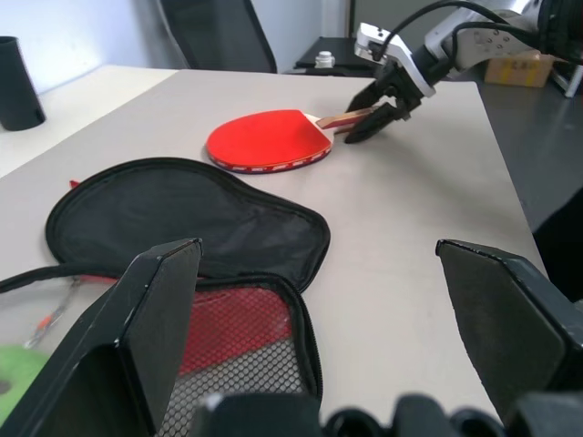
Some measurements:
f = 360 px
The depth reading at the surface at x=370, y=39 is 419 millimetres.
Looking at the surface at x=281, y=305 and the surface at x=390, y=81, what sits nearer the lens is the surface at x=281, y=305.
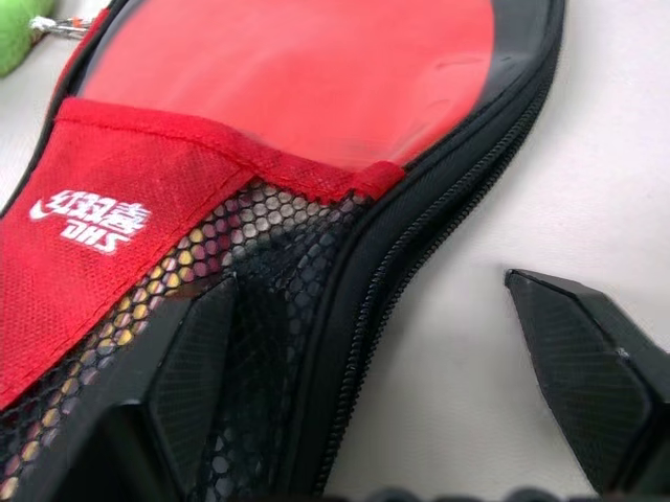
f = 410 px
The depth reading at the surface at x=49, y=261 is 110 millimetres.
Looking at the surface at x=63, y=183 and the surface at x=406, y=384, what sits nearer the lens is the surface at x=406, y=384.
